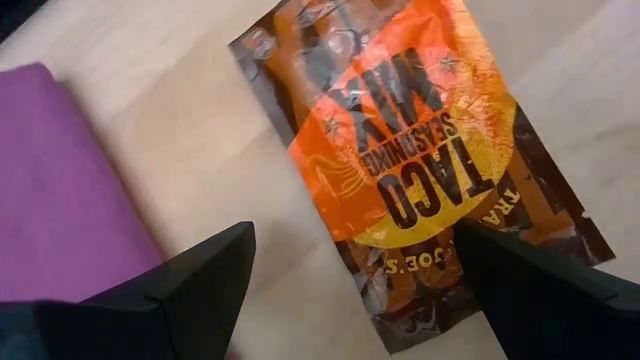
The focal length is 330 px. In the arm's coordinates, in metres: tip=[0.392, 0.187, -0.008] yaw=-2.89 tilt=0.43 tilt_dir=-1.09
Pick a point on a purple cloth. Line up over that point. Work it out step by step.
Purple cloth: at (60, 190)
Going straight down, the gripper lands at: (352, 239)
Offset right in the picture ≈ -0.097 m
Offset up in the picture ≈ 0.017 m
Picture right, in the arm's axes = (cos(yaw), sin(yaw)) = (cos(-2.89), sin(-2.89)) = (-0.969, -0.249)
Picture up, in the arm's axes = (-sin(yaw), cos(yaw)) = (0.249, -0.969)
Move = offset right × picture right + offset up × picture up = -0.097 × (-0.969, -0.249) + 0.017 × (0.249, -0.969) = (0.098, 0.008) m
Goal = tip + move = (0.392, 0.187) + (0.098, 0.008) = (0.490, 0.195) m
Distance to move = √(0.098² + 0.008²) = 0.098 m
Lined up to begin with (within 0.02 m)? 0.098 ≥ 0.02, so no
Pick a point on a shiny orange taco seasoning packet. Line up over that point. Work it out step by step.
Shiny orange taco seasoning packet: at (420, 161)
Going straight down, the gripper lands at: (352, 239)
Offset right in the picture ≈ 0.022 m
Offset up in the picture ≈ 0.025 m
Picture right, in the arm's axes = (cos(yaw), sin(yaw)) = (cos(-2.89), sin(-2.89)) = (-0.969, -0.249)
Picture up, in the arm's axes = (-sin(yaw), cos(yaw)) = (0.249, -0.969)
Move = offset right × picture right + offset up × picture up = 0.022 × (-0.969, -0.249) + 0.025 × (0.249, -0.969) = (-0.015, -0.030) m
Goal = tip + move = (0.392, 0.187) + (-0.015, -0.030) = (0.377, 0.157) m
Distance to move = √((-0.015)² + (-0.030)²) = 0.034 m
Lined up to begin with (within 0.02 m)? 0.034 ≥ 0.02, so no
